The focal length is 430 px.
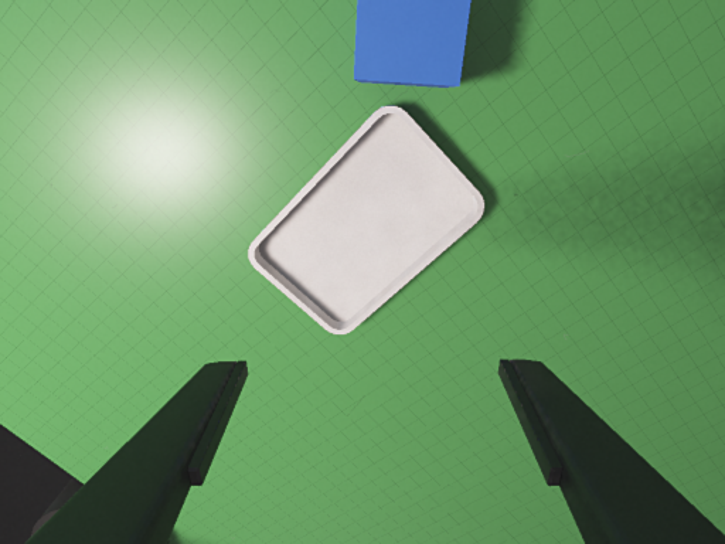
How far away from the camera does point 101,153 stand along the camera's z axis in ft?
0.71

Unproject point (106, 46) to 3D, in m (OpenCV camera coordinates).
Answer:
(-0.117, -0.103, 0.197)

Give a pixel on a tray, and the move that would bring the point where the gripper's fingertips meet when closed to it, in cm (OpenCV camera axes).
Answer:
[367, 223], offset (0.0, -4.9, 11.0)

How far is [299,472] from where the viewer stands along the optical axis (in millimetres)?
292

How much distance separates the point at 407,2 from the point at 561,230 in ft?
0.43

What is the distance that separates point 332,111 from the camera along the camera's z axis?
20.4cm

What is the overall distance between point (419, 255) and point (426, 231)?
0.53 inches

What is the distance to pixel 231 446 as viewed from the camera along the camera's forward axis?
0.938 ft

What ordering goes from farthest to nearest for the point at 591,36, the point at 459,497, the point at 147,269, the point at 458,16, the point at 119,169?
the point at 459,497 > the point at 147,269 > the point at 119,169 > the point at 591,36 > the point at 458,16

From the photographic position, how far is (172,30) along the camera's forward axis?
194 mm

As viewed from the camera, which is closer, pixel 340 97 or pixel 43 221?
pixel 340 97

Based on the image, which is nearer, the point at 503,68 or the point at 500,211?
the point at 503,68

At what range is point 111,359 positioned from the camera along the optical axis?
0.26 metres

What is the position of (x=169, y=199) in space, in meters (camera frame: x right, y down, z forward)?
(-0.100, -0.038, 0.223)

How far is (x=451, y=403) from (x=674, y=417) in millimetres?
135

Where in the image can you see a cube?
(411, 41)

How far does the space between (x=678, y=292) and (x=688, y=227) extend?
36 mm

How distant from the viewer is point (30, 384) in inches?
10.76

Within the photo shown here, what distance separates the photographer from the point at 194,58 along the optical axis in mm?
198
